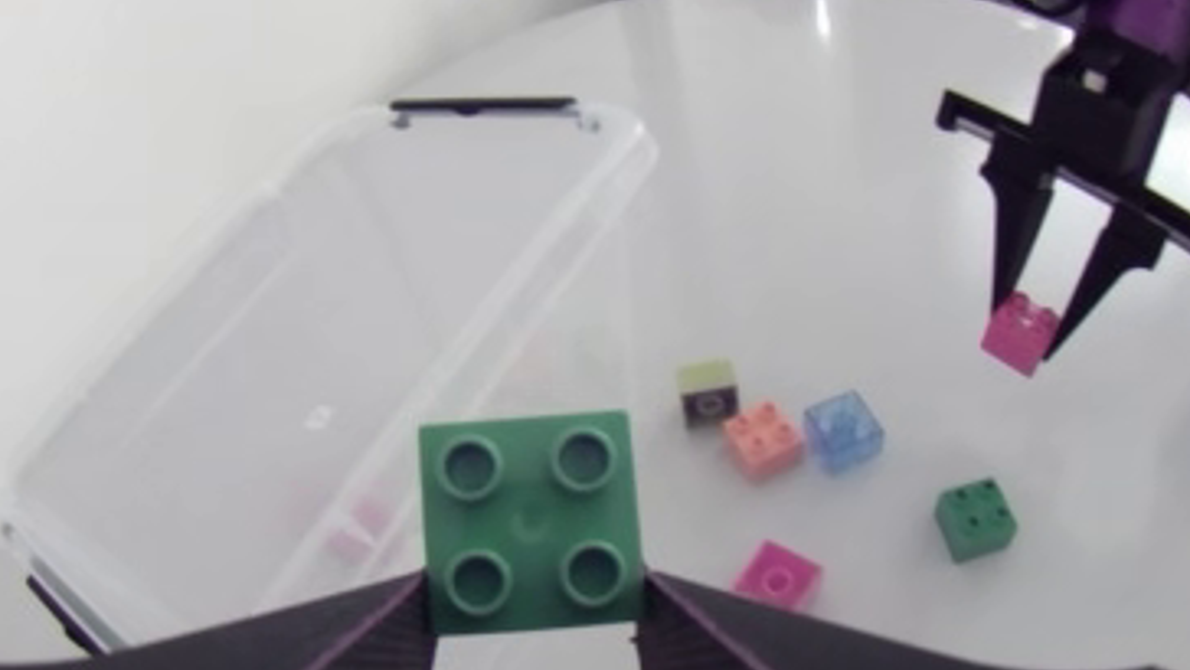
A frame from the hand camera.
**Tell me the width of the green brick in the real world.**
3.1 centimetres

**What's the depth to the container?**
34.5 centimetres

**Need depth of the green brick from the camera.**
10.5 centimetres

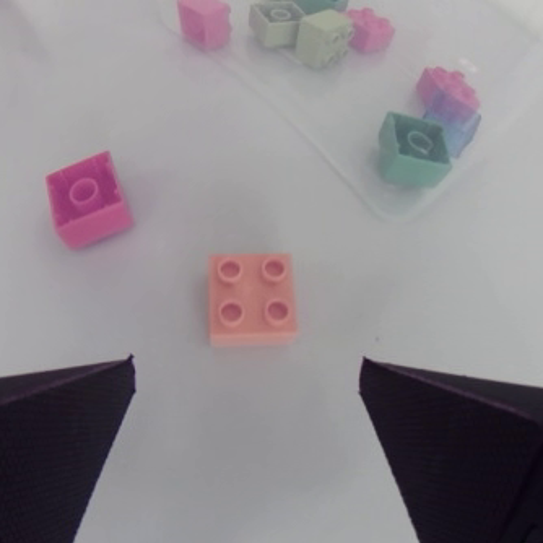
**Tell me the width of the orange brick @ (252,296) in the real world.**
3.0 centimetres

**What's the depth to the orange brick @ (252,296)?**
13.1 centimetres

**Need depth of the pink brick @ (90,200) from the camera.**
14.0 centimetres

